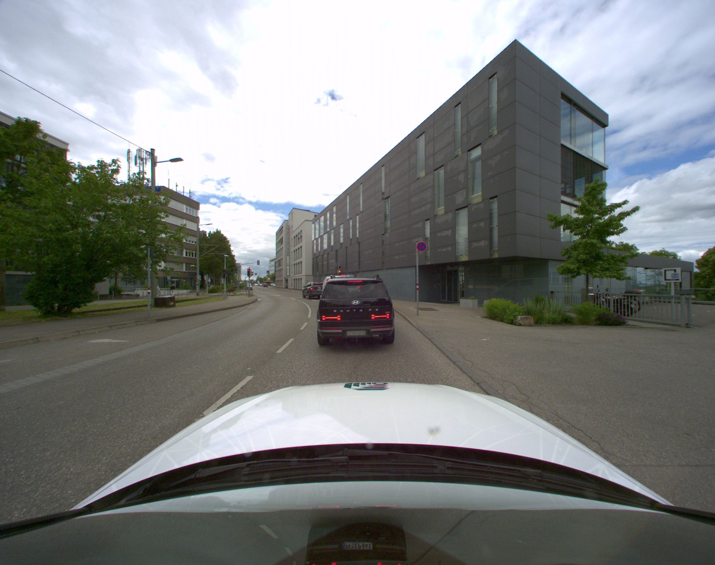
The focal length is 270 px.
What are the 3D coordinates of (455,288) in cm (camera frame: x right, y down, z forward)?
(776, 59, 2231)

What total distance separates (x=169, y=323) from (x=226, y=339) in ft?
17.0

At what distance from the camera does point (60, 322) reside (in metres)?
9.65

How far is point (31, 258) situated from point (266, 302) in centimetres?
1483

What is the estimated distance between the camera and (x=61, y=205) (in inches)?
375

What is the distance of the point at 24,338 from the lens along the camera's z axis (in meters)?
6.97

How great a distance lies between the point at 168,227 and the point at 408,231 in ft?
50.8

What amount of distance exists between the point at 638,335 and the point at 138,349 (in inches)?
525

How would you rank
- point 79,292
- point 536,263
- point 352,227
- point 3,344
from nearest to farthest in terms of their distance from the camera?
point 3,344 → point 79,292 → point 536,263 → point 352,227

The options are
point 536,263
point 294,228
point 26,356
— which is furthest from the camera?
point 294,228

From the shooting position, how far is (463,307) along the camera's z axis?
1565 cm

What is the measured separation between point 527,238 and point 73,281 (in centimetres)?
2035

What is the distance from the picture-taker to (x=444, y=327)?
8563mm

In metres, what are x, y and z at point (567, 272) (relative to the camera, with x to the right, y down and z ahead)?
(8.62, -0.36, 11.23)

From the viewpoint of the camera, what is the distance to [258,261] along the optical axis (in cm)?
5697

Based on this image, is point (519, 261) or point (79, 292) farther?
point (519, 261)

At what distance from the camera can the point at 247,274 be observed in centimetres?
3044

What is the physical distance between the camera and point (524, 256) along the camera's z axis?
13.9m

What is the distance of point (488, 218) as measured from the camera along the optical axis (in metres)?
14.4

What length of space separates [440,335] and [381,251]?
60.5 feet

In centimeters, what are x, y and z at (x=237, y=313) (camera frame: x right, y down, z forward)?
(-702, 183, 1505)

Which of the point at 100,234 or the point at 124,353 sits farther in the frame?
the point at 100,234
